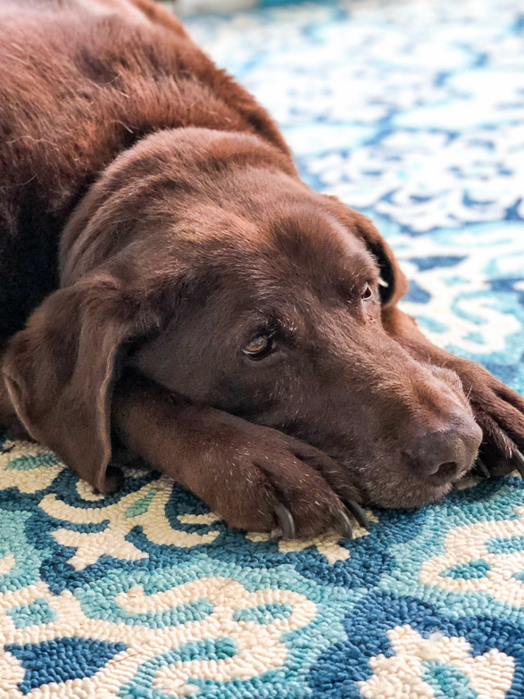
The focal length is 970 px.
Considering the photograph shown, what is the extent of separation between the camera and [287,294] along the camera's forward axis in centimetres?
142

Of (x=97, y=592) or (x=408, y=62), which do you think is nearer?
(x=97, y=592)

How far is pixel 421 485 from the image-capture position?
138 centimetres

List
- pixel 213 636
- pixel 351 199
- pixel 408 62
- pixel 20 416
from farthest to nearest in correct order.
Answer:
pixel 408 62
pixel 351 199
pixel 20 416
pixel 213 636

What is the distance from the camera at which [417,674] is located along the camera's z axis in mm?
1160

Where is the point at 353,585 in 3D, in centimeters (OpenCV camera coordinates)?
(12, 31, 132)

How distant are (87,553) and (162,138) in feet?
2.28

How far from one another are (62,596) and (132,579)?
10 centimetres

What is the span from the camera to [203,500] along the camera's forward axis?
1445 mm

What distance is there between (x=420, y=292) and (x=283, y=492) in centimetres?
90

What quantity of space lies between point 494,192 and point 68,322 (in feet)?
5.18

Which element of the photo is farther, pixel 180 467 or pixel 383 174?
pixel 383 174

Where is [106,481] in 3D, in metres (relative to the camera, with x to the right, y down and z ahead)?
(-0.24, 0.20, 1.51)

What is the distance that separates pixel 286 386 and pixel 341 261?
21cm

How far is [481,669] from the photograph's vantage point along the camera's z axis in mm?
1163

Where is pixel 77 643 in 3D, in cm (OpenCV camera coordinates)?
(-23, 37, 125)

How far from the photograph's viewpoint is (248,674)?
3.88 ft

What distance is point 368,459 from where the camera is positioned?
1385 millimetres

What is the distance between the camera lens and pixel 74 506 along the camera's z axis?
1519mm

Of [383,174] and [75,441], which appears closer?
[75,441]

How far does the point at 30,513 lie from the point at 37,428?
0.44 ft

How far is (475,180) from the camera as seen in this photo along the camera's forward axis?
2773 mm

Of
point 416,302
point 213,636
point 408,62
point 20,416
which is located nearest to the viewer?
point 213,636
